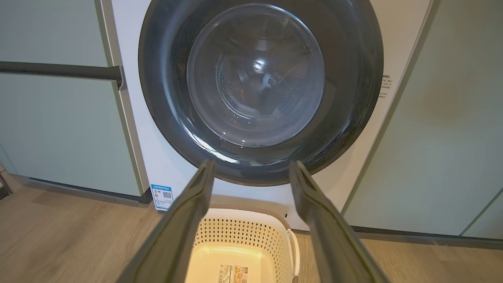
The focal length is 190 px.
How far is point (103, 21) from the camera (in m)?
0.38
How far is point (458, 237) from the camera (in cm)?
60.5
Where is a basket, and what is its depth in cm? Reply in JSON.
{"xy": [245, 248], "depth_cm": 58.5}
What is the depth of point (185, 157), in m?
0.49
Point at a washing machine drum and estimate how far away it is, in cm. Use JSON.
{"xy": [261, 70], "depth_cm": 41.7}
